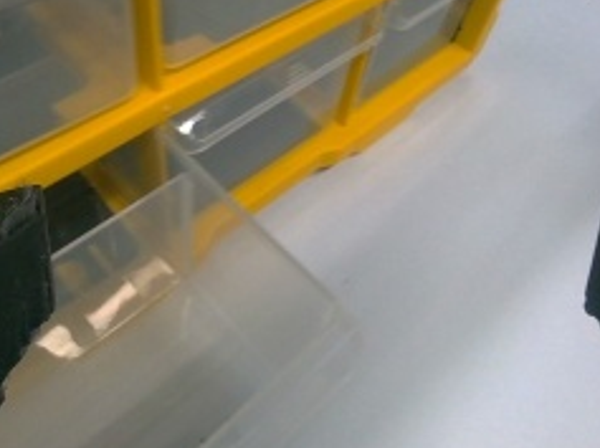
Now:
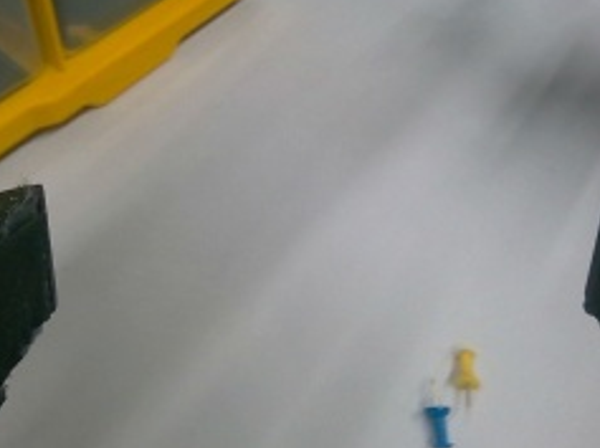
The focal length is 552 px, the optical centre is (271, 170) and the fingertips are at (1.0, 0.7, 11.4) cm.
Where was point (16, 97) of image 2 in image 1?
[306, 144]
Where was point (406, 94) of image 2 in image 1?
out of view
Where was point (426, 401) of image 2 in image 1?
out of view
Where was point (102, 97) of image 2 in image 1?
[361, 148]
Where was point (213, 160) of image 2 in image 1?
[447, 210]
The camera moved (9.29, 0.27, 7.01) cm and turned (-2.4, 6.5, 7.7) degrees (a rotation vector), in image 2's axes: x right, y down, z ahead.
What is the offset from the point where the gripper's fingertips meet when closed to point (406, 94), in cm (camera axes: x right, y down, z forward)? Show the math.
Match in image 1: out of view, so can't triangulate
Depth ≈ 29.5 cm
Right of the camera = (x - centre x) × depth / focal length = (406 - 271) × 29.5 / 552 = 7.2 cm
Down from the camera = (y - centre y) × depth / focal length = (94 - 170) × 29.5 / 552 = -4.1 cm
From the fingertips = (right, down, depth) - fingertips = (7.2, -4.1, 29.5) - (1.0, 0.7, 11.4) = (6.2, -4.8, 18.1) cm
Between the fingers? no
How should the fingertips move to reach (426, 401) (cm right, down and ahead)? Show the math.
Match in image 1: out of view, so can't triangulate
Depth ≈ 19.8 cm
Right of the camera = (x - centre x) × depth / focal length = (426 - 271) × 19.8 / 552 = 5.6 cm
Down from the camera = (y - centre y) × depth / focal length = (401 - 170) × 19.8 / 552 = 8.3 cm
From the fingertips = (right, down, depth) - fingertips = (5.6, 8.3, 19.8) - (1.0, 0.7, 11.4) = (4.6, 7.6, 8.4) cm
Between the fingers? no
